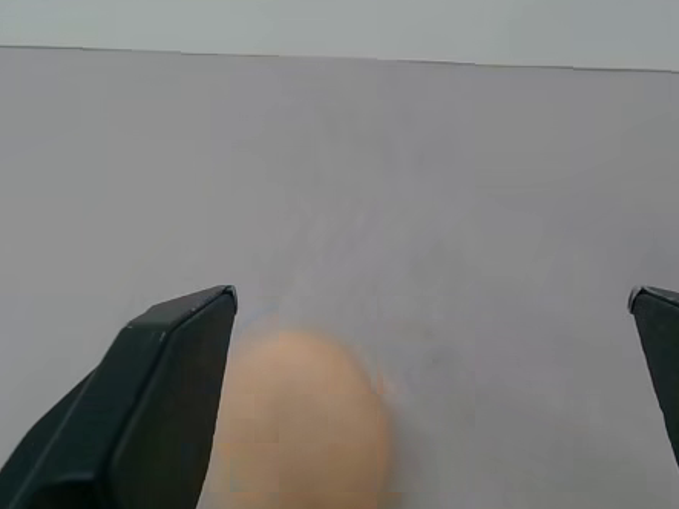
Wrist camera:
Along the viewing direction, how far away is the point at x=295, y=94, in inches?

9.9in

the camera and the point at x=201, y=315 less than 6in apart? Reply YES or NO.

YES

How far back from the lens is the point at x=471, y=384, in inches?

6.4in

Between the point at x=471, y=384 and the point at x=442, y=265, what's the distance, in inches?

1.7in

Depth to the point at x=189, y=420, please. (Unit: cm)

7.7cm

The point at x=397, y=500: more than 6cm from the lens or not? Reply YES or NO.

YES

